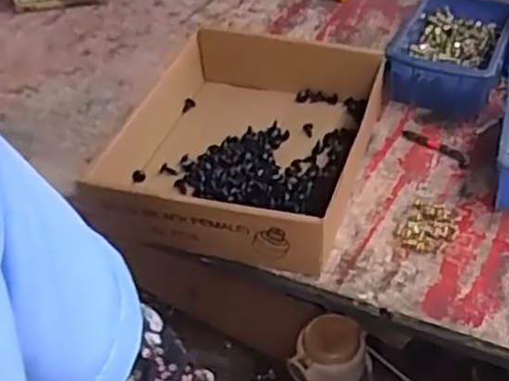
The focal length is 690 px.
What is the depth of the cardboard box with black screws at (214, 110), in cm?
54.3
